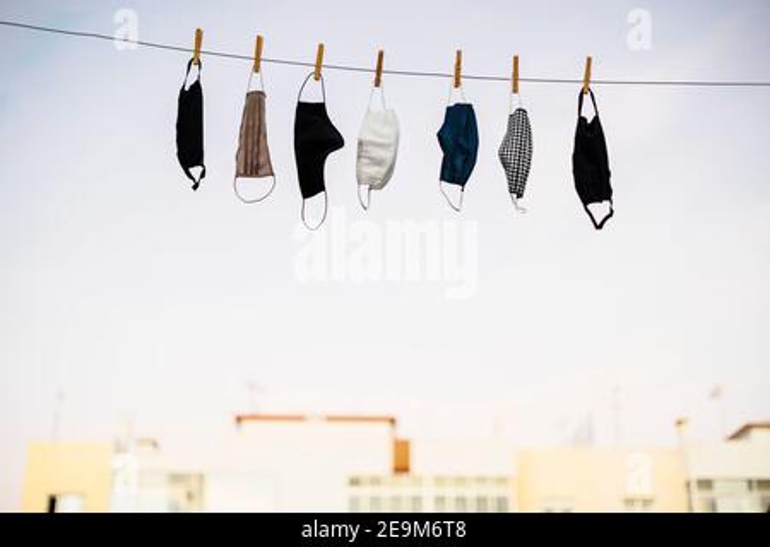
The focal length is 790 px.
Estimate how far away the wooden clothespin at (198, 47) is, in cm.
328.5
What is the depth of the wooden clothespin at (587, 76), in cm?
344.1
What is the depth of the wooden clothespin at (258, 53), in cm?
324.3
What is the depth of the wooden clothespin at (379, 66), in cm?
334.4
